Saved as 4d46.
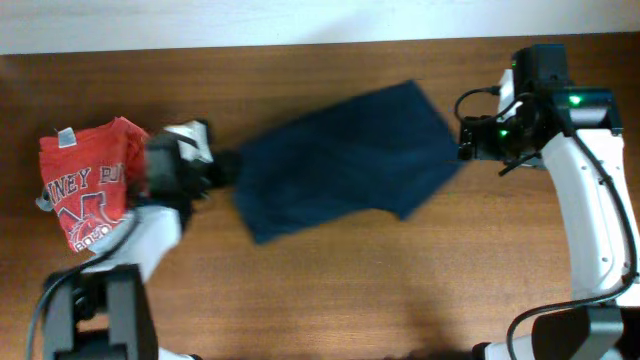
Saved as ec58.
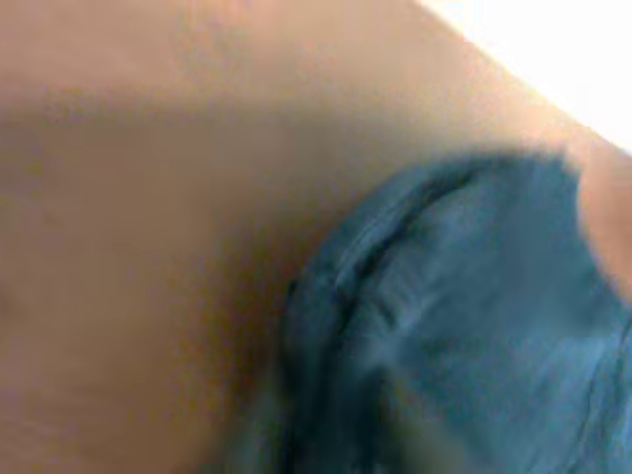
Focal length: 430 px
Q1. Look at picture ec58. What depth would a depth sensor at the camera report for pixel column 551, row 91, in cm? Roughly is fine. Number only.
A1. 50

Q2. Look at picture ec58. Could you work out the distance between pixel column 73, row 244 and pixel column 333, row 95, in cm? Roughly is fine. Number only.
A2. 18

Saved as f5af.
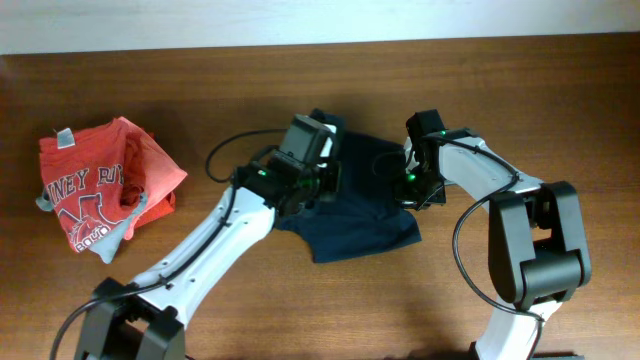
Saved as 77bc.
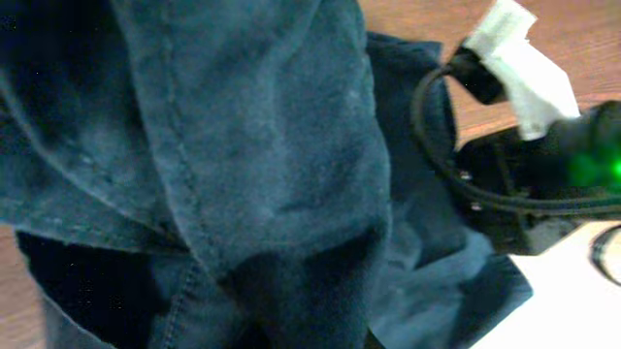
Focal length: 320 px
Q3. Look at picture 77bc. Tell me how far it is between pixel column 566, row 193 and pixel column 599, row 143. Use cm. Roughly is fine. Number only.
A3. 3

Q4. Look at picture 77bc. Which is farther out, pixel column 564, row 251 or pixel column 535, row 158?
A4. pixel column 564, row 251

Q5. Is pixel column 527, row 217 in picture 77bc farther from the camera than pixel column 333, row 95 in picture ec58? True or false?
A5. false

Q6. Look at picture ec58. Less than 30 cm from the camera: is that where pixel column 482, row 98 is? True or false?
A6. false

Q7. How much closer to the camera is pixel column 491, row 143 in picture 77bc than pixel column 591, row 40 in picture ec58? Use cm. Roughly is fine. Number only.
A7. 29

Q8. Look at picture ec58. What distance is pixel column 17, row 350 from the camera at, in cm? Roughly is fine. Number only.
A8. 15

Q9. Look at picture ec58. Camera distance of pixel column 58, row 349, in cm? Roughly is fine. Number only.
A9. 16

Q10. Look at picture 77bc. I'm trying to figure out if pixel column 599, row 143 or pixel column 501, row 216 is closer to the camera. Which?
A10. pixel column 599, row 143

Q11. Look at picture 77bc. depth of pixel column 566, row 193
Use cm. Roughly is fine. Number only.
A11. 15

